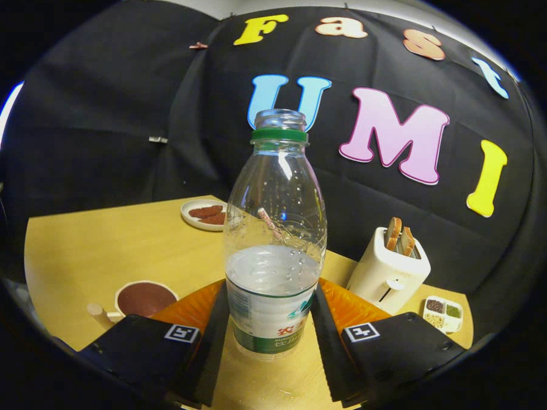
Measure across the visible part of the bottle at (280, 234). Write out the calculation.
Physical size ≈ 5.5 cm
Edges: (223, 234), (326, 234)
Size in pixels = 326 - 223 = 103 px
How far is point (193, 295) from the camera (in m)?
0.108
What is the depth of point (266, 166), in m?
0.097
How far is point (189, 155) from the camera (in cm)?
90.5
